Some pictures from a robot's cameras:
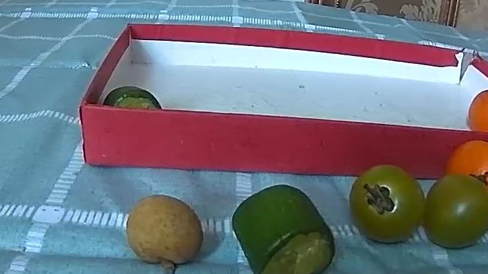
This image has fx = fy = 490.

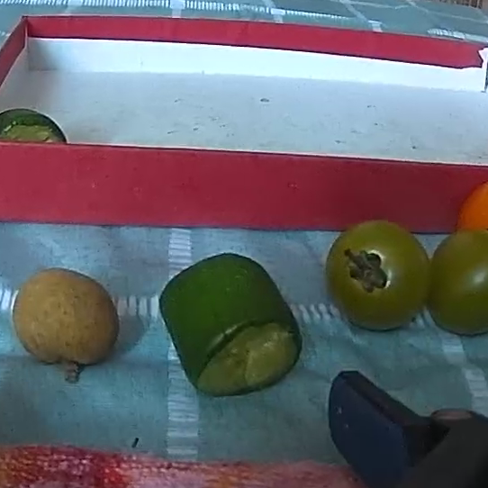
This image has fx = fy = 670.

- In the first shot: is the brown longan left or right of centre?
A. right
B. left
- B. left
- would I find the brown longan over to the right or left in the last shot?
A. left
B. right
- A. left
